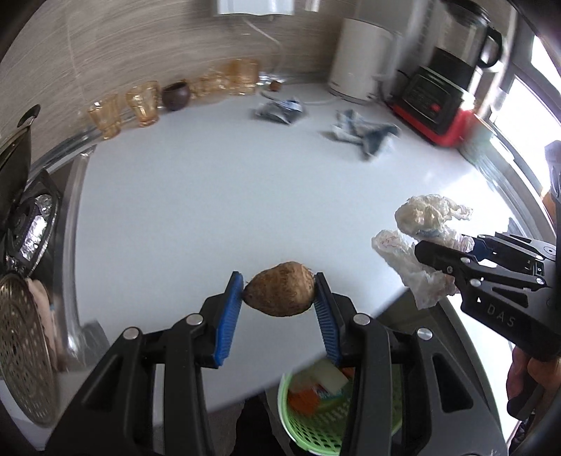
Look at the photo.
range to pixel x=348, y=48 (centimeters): 39.7
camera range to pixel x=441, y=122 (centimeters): 37.9
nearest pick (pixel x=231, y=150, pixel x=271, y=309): pixel x=271, y=309
